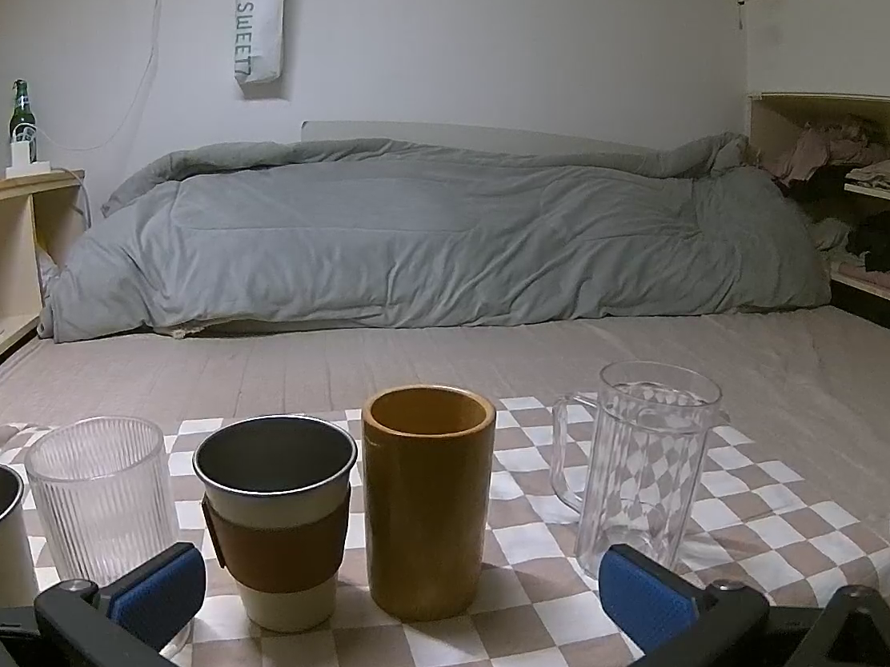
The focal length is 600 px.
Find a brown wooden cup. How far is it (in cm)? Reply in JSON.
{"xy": [430, 498], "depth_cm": 29.9}
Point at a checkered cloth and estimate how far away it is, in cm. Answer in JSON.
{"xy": [532, 642], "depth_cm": 30.9}
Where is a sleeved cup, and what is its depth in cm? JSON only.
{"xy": [276, 522], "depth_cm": 27.4}
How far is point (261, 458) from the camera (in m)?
0.325
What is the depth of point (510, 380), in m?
0.898
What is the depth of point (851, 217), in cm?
141.3
